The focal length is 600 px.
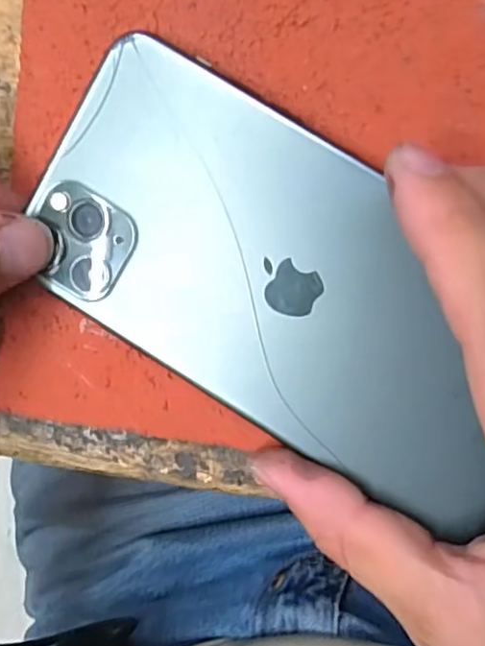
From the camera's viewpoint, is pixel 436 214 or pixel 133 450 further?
pixel 133 450

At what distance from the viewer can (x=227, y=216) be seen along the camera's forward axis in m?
0.159

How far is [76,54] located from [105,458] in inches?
4.73

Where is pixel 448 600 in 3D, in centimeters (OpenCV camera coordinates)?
(4.9, 6.6, 14.2)

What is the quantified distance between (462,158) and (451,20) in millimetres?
36

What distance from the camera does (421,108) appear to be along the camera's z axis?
156 mm

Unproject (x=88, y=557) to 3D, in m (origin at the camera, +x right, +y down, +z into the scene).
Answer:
(-0.095, 0.145, 0.377)

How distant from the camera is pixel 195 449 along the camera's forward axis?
18.4 cm

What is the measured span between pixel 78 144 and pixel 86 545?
0.289 meters

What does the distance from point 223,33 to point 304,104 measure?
3.0 centimetres

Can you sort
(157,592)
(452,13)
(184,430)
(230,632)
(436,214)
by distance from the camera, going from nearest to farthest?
(436,214) < (452,13) < (184,430) < (230,632) < (157,592)

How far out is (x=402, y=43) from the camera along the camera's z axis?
15.5 cm

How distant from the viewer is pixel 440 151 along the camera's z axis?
0.516 feet

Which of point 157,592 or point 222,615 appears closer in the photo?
point 222,615

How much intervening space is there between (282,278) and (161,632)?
0.852ft

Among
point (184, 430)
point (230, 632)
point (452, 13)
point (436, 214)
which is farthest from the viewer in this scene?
point (230, 632)

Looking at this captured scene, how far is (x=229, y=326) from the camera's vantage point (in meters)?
0.163

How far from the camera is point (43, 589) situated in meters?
0.394

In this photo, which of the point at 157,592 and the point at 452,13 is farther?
the point at 157,592

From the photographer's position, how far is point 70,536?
38.0 centimetres

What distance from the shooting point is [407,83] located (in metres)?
0.156

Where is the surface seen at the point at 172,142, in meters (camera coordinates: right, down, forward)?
(-0.019, -0.048, 0.159)

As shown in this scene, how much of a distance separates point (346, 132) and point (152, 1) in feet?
0.214
